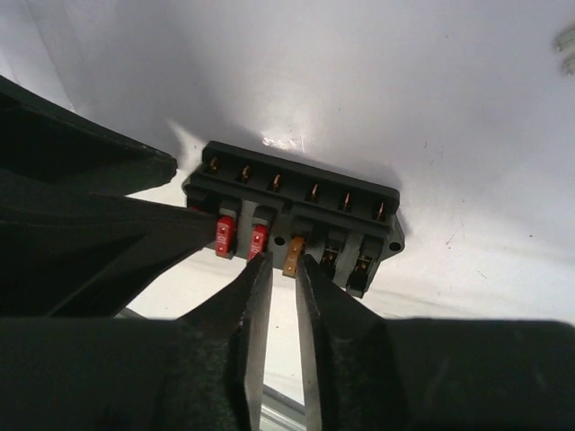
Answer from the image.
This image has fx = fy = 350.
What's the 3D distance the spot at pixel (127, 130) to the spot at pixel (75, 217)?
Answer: They're about 10.0 centimeters apart.
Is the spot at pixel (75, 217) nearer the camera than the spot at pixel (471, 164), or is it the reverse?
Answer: Should be the spot at pixel (75, 217).
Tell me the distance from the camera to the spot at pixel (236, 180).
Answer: Roughly 15.9 centimeters from the viewpoint.
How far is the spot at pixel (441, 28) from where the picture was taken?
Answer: Approximately 12.3 centimeters.
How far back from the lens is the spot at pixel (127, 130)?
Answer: I'd say 18.1 centimeters.
